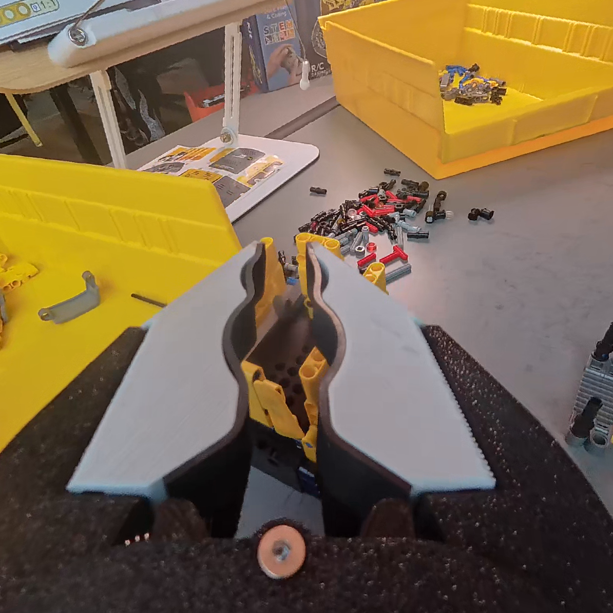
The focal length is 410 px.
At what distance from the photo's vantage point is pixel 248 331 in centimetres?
10.5

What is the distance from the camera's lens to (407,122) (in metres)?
0.38

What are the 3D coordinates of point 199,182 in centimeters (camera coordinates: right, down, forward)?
(-5.8, -6.8, 21.8)

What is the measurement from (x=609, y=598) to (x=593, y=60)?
0.50 m

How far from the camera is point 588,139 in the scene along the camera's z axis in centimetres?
39.5

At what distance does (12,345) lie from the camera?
29.2cm

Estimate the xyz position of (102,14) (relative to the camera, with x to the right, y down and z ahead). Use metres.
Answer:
(-0.134, -0.192, 0.257)

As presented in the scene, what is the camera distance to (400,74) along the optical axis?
1.176 feet

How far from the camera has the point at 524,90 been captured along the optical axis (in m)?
0.49

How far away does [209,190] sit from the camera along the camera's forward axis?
0.709 ft

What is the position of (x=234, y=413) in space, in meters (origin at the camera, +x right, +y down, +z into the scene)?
(-0.013, 0.019, 0.075)

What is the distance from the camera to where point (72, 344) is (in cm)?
28.5

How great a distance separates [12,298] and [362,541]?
1.236ft

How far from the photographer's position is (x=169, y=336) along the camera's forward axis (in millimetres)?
92

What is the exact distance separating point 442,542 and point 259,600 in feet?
0.09
